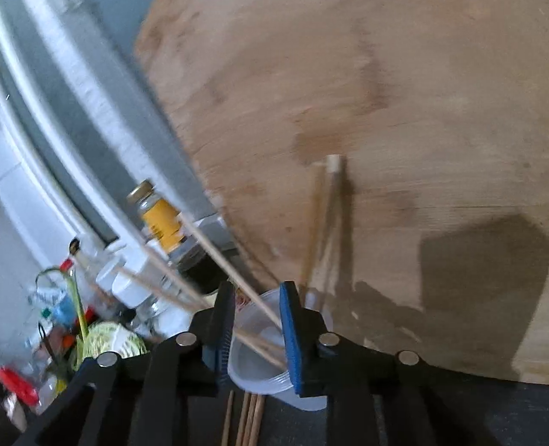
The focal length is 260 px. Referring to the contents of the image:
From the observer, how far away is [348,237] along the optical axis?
17.4 cm

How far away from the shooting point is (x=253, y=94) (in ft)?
0.513

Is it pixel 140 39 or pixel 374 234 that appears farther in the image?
pixel 140 39

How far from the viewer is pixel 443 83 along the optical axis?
0.081 m

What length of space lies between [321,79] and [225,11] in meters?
0.081

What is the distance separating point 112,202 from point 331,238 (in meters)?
0.396

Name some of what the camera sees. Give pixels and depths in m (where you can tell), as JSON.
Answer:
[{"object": "big wooden cutting board", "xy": [386, 104], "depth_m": 0.106}, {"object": "clear plastic cup", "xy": [258, 365]}]

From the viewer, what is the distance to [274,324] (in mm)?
233

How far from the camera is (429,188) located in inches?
4.48

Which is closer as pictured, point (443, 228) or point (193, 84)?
point (443, 228)

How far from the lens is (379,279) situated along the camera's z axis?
174 millimetres

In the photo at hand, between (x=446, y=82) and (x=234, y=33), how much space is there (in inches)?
4.98

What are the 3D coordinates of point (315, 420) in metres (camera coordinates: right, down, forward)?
(0.043, 0.191, 0.199)

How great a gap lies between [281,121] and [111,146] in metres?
0.308

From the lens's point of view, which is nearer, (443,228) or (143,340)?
(443,228)

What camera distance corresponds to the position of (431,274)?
0.454ft

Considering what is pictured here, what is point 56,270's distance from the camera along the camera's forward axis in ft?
1.171

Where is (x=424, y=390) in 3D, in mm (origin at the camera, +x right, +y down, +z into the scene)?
(43, 47, 54)
